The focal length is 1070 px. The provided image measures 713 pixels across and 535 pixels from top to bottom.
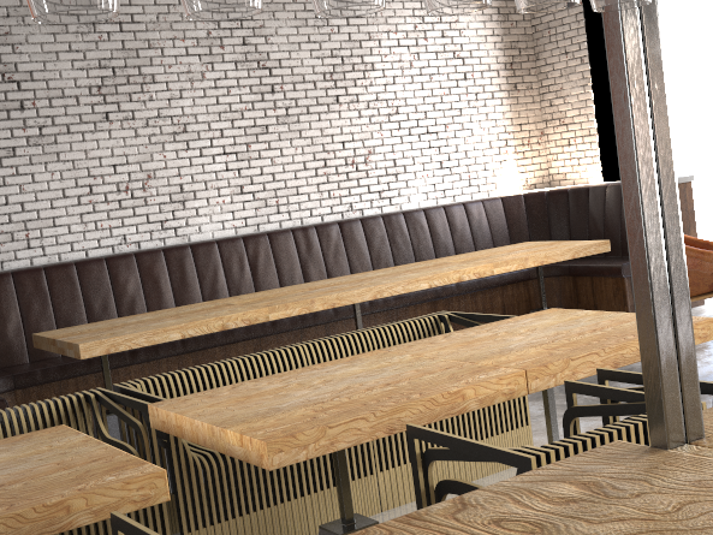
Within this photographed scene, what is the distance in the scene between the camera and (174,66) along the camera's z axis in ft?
28.7

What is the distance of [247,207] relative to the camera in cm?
908

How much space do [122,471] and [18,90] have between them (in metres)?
5.71

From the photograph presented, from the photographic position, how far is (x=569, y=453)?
281cm

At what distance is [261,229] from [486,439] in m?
4.45

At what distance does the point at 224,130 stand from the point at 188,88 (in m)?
0.45

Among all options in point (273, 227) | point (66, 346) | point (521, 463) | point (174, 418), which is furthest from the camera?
point (273, 227)

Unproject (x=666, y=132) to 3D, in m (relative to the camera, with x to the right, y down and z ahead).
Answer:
(0.46, -0.20, 1.55)

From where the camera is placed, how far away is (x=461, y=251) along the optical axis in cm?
953

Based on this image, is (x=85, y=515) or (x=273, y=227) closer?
(x=85, y=515)

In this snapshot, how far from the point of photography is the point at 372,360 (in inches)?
170

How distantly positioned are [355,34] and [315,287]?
305cm

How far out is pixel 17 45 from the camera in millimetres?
8137

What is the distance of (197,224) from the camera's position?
8.86m

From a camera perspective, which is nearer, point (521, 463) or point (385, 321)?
point (521, 463)

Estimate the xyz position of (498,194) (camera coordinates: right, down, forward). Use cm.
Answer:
(140, -72, 1043)

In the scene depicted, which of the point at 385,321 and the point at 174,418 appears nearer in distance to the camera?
the point at 174,418

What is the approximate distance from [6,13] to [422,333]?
14.7ft

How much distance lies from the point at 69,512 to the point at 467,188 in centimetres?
768

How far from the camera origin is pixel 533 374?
3.71 m

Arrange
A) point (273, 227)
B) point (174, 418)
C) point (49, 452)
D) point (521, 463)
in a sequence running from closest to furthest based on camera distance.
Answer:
1. point (521, 463)
2. point (49, 452)
3. point (174, 418)
4. point (273, 227)

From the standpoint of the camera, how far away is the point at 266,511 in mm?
4506

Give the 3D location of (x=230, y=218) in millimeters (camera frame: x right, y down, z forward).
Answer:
(-1042, -412, 9000)
